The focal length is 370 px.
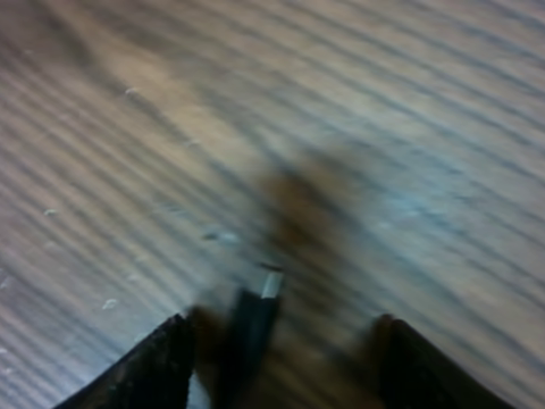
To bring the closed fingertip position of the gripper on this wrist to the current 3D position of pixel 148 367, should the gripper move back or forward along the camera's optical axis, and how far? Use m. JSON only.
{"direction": "back", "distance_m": 0.026}

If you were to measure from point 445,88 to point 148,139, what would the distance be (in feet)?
0.282

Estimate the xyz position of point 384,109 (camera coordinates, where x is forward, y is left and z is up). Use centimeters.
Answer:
(10.2, -3.2, 2.7)

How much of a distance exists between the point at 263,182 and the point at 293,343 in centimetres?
4.5

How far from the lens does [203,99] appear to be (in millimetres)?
107

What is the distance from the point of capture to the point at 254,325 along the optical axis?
0.101 metres

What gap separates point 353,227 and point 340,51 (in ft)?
0.165

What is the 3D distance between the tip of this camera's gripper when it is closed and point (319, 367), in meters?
0.013

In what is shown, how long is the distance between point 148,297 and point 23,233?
0.041m

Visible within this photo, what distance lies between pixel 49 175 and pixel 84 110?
0.021m

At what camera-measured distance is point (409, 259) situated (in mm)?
99

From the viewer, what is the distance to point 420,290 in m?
0.098

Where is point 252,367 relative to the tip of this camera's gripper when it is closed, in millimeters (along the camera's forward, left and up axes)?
(6, 11, -10)

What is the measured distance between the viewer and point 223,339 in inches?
4.02

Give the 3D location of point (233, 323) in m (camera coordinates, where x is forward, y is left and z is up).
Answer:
(0.102, 0.011, -0.033)

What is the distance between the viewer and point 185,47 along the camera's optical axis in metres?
0.109

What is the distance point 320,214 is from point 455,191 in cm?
3.8

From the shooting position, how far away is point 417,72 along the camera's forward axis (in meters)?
0.101

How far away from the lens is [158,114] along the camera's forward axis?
108 millimetres

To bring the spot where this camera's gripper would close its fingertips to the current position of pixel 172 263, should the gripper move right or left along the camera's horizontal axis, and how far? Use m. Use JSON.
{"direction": "left", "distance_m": 0.033}

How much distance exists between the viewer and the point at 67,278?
0.354 feet

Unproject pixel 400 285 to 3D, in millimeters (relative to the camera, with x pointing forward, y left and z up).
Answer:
(98, -35, -22)
